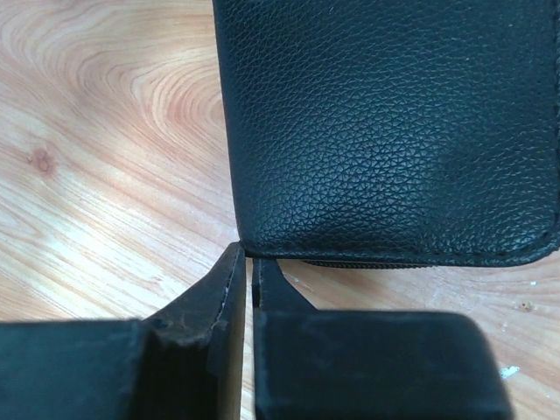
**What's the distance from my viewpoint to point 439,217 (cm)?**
Approximately 11.7 centimeters.

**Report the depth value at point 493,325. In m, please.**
Somewhere near 0.134 meters.

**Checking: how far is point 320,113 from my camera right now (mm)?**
Point 320,113 sits about 127 millimeters away.

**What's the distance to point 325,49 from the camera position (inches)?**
It's 5.0 inches away.

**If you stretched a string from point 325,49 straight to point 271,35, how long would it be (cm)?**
That's roughly 2.0 centimeters.

